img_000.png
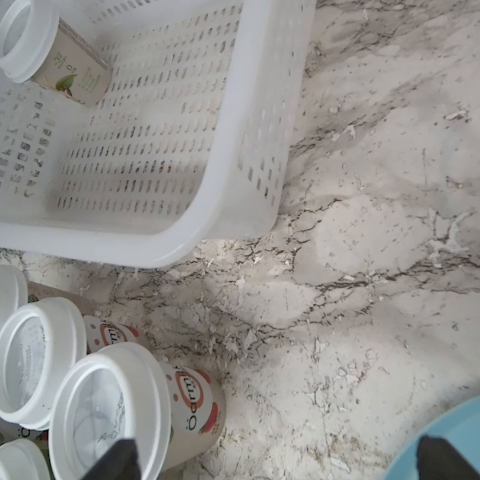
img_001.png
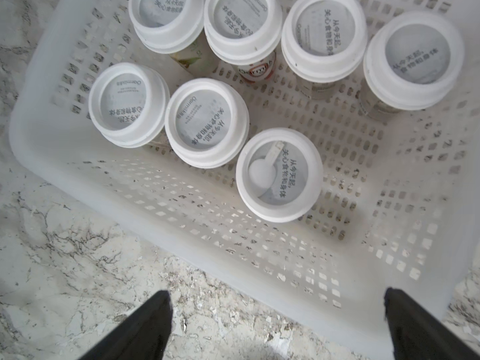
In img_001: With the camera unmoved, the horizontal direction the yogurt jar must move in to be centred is left.
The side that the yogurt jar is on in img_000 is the left.
